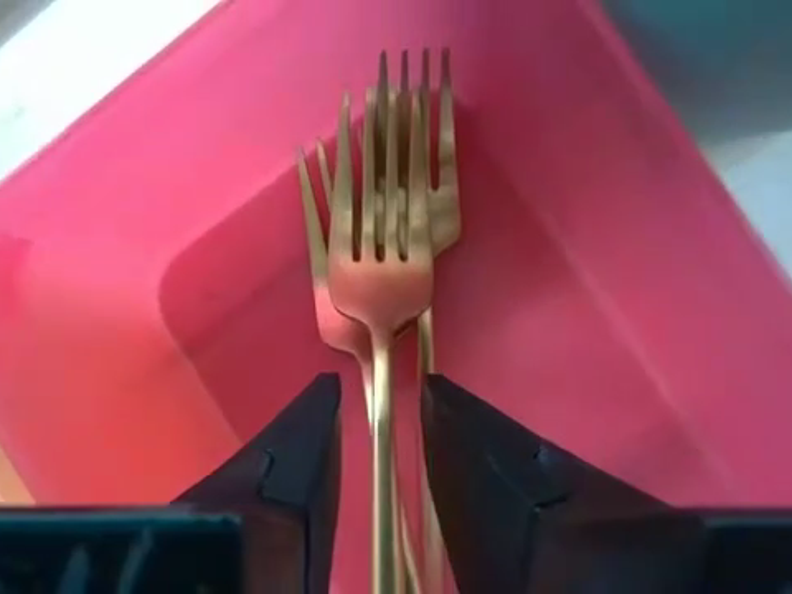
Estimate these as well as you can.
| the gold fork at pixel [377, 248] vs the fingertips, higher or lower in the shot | higher |
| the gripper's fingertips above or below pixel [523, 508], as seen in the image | above |
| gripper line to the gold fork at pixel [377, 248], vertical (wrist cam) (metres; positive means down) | -0.023 |
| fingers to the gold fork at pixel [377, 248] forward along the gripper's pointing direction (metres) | 0.030 |
